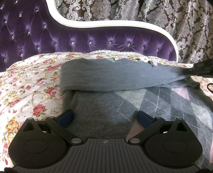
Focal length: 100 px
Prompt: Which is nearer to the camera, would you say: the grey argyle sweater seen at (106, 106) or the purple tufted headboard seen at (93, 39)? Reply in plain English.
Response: From the camera's viewpoint, the closer of the grey argyle sweater seen at (106, 106) and the purple tufted headboard seen at (93, 39) is the grey argyle sweater.

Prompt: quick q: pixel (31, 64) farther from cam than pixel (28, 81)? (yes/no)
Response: yes

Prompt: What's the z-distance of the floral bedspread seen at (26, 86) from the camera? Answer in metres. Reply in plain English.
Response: Relative to the camera, the floral bedspread seen at (26, 86) sits at a depth of 0.176 m.

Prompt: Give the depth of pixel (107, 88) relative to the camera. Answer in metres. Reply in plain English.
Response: The camera depth at pixel (107, 88) is 0.181 m.

